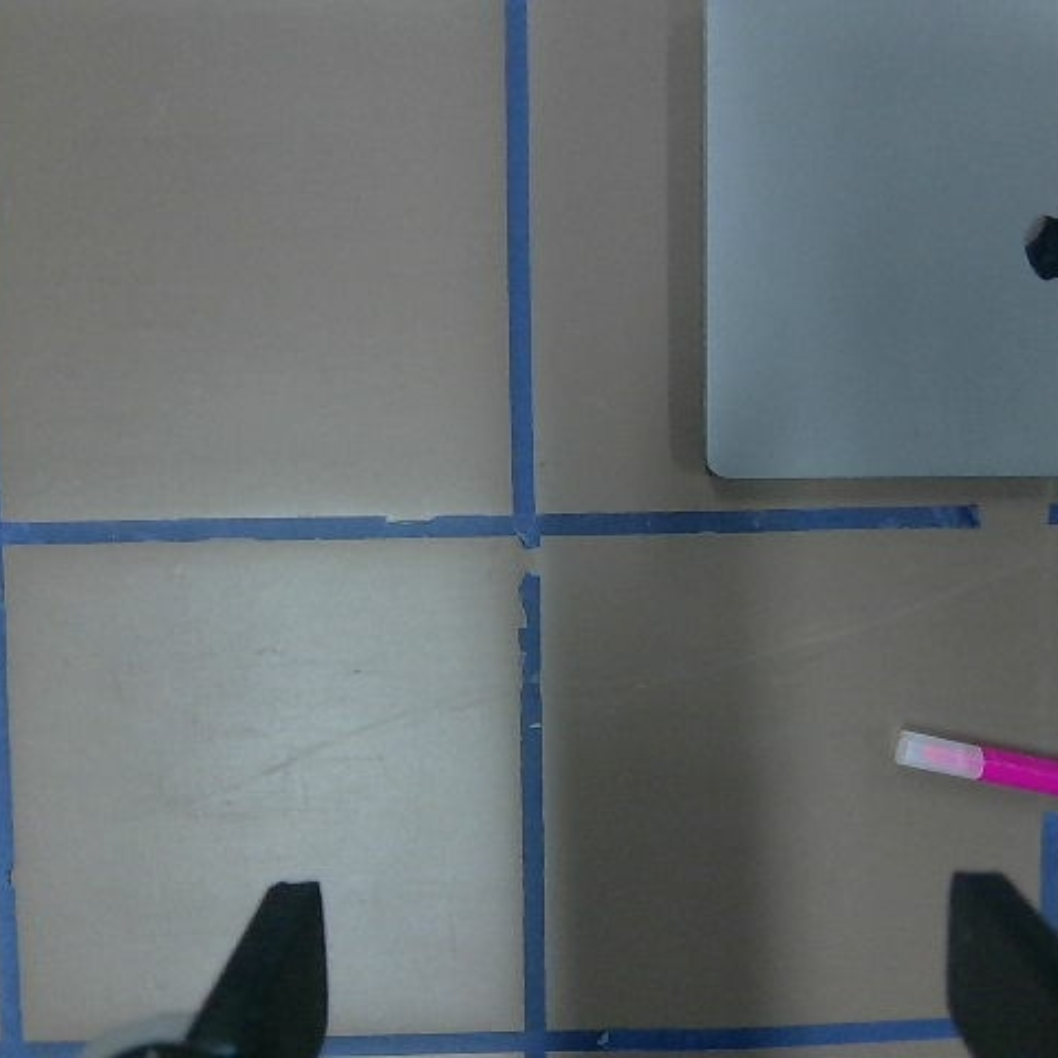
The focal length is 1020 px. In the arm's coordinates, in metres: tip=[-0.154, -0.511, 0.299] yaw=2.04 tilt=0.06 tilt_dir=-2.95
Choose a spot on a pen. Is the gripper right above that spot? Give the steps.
Pen: pixel (1041, 776)
Spot straight below the gripper: (567, 627)
Offset right in the picture ≈ 0.214 m
Offset up in the picture ≈ -0.069 m
Picture right, in the arm's axes = (cos(yaw), sin(yaw)) = (cos(2.04), sin(2.04)) = (-0.452, 0.892)
Picture up, in the arm's axes = (-sin(yaw), cos(yaw)) = (-0.892, -0.452)
Move = offset right * picture right + offset up * picture up = 0.214 * (-0.452, 0.892) + (-0.069) * (-0.892, -0.452) = (-0.035, 0.222) m
Goal = tip + move = (-0.154, -0.511) + (-0.035, 0.222) = (-0.189, -0.289) m
Length of the move = sqrt((-0.035)^2 + 0.222^2) = 0.225 m
Lined up (within 0.02 m)? 0.225 >= 0.02, so no
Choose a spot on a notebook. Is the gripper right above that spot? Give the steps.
Notebook: pixel (986, 221)
Spot straight below the gripper: (567, 627)
Offset right in the picture ≈ 0.187 m
Offset up in the picture ≈ 0.180 m
Picture right, in the arm's axes = (cos(yaw), sin(yaw)) = (cos(2.04), sin(2.04)) = (-0.452, 0.892)
Picture up, in the arm's axes = (-sin(yaw), cos(yaw)) = (-0.892, -0.452)
Move = offset right * picture right + offset up * picture up = 0.187 * (-0.452, 0.892) + 0.180 * (-0.892, -0.452) = (-0.245, 0.085) m
Goal = tip + move = (-0.154, -0.511) + (-0.245, 0.085) = (-0.399, -0.426) m
Length of the move = sqrt((-0.245)^2 + 0.085^2) = 0.259 m
Lined up (within 0.02 m)? 0.259 >= 0.02, so no
